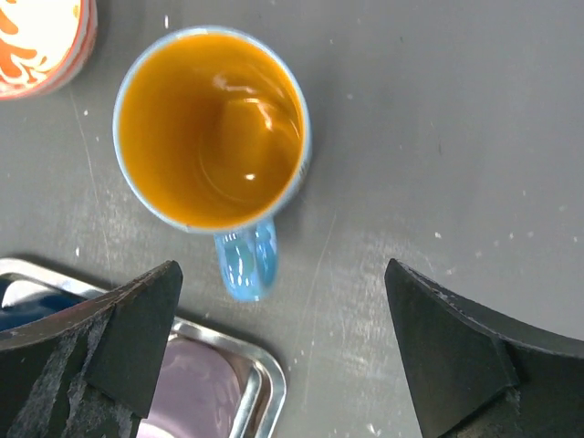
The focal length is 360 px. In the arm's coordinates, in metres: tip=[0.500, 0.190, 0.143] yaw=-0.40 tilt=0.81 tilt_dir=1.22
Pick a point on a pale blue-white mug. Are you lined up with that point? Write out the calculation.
Pale blue-white mug: pixel (246, 244)
Going straight down, the gripper lands at: (292, 239)
Offset right in the picture ~ -0.018 m
Offset up in the picture ~ 0.009 m
Picture right, in the arm's axes = (cos(yaw), sin(yaw)) = (cos(-0.40), sin(-0.40)) = (0.921, -0.389)
Picture up, in the arm's axes = (-sin(yaw), cos(yaw)) = (0.389, 0.921)
Move = offset right * picture right + offset up * picture up = -0.018 * (0.921, -0.389) + 0.009 * (0.389, 0.921) = (-0.013, 0.015) m
Goal = tip + move = (0.500, 0.190) + (-0.013, 0.015) = (0.487, 0.205) m
Distance to move = sqrt((-0.013)**2 + 0.015**2) = 0.01985 m
Lined up (within 0.02 m)? 0.01985 < 0.02, so yes
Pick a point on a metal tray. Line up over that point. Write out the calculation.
Metal tray: pixel (262, 380)
Going straight down, the gripper lands at: (292, 239)
Offset right in the picture ~ -0.024 m
Offset up in the picture ~ -0.113 m
Picture right, in the arm's axes = (cos(yaw), sin(yaw)) = (cos(-0.40), sin(-0.40)) = (0.921, -0.389)
Picture up, in the arm's axes = (-sin(yaw), cos(yaw)) = (0.389, 0.921)
Move = offset right * picture right + offset up * picture up = -0.024 * (0.921, -0.389) + (-0.113) * (0.389, 0.921) = (-0.066, -0.095) m
Goal = tip + move = (0.500, 0.190) + (-0.066, -0.095) = (0.434, 0.095) m
Distance to move = sqrt((-0.066)**2 + (-0.095)**2) = 0.116 m
Lined up before moving (within 0.02 m)? 0.116 >= 0.02, so no
